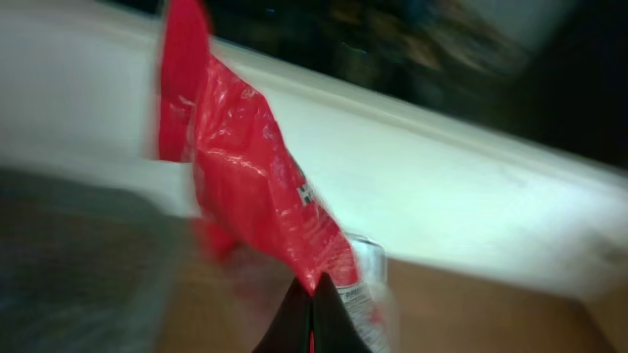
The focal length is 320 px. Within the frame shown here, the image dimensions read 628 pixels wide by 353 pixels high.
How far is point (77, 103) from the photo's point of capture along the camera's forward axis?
21.92 inches

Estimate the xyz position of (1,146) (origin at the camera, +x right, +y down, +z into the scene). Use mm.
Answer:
(-613, -60, 616)

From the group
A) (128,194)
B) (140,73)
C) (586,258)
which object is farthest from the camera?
(586,258)

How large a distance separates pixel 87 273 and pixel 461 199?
2.440ft

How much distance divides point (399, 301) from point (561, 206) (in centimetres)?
42.2

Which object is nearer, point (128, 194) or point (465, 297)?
point (128, 194)

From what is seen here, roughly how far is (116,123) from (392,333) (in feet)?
2.294

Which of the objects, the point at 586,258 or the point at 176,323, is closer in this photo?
the point at 176,323

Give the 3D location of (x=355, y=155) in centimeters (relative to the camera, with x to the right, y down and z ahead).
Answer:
(7.8, -4.3, 62.0)

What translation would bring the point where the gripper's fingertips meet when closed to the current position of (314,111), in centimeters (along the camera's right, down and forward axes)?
(-0.1, -14.9, 46.3)

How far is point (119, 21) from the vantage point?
47.8 centimetres

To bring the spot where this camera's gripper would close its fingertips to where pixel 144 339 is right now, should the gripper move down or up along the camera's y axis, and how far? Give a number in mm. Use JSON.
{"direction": "down", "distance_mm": 231}

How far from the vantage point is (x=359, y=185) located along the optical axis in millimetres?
673

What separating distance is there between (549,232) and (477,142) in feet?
1.195

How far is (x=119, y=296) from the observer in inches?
21.53

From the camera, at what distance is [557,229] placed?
758 millimetres

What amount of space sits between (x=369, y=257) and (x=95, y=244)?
21.69 inches

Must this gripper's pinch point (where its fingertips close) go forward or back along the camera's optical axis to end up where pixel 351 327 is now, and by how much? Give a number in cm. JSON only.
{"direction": "back", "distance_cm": 3.2}

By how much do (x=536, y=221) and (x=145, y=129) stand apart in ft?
2.842

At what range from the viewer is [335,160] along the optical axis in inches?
24.80

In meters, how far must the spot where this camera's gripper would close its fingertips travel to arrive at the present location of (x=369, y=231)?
0.693

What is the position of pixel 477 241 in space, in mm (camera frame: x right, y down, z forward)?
(403, 160, 789)

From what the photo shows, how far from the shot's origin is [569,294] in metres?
0.951

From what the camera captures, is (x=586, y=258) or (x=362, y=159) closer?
(x=362, y=159)

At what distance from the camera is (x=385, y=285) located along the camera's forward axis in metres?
0.773

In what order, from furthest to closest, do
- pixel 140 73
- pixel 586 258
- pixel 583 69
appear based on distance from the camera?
pixel 586 258 > pixel 583 69 > pixel 140 73

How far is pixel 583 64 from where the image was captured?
1.909 ft
